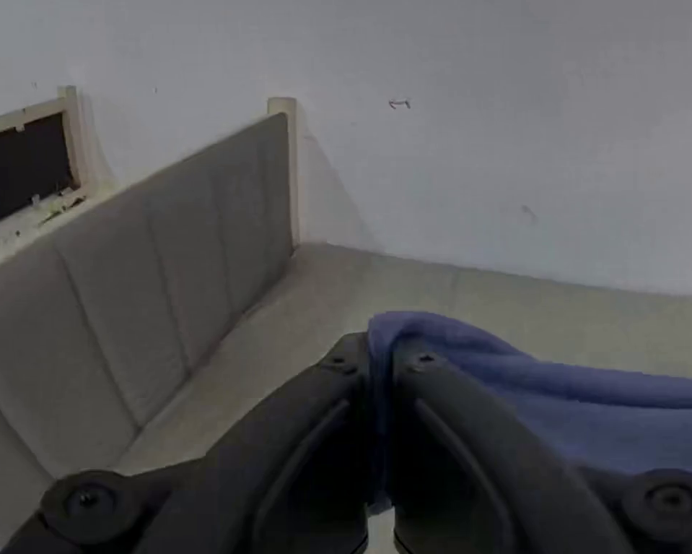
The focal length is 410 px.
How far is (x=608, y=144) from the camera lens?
0.744m

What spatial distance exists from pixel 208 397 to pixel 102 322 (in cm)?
24.9

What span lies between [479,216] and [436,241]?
13.0cm

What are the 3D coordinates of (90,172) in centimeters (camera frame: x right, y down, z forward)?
(-95.4, -32.5, 130.9)

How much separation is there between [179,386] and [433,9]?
88.8 cm

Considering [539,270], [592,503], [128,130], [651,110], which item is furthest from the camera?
[128,130]

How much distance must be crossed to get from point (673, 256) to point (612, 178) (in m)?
0.293

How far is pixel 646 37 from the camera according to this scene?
0.585m

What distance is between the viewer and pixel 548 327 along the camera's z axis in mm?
821

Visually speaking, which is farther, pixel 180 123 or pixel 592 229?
pixel 180 123

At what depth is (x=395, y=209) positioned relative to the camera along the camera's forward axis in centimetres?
100.4

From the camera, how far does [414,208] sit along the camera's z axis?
98.5 cm

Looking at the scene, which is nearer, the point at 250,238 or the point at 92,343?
the point at 92,343

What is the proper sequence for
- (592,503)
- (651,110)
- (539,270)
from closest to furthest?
(592,503) → (651,110) → (539,270)

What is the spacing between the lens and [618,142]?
73.3 centimetres

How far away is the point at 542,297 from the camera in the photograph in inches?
35.48

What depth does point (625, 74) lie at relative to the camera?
2.121ft

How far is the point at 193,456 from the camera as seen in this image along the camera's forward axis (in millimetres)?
589

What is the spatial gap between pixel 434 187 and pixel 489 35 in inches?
14.71

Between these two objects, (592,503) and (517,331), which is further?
(517,331)

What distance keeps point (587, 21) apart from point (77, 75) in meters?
1.547

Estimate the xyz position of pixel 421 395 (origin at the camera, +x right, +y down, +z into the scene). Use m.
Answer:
(0.015, 0.026, 0.086)

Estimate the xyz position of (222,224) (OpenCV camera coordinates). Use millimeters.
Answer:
(-228, -90, 735)
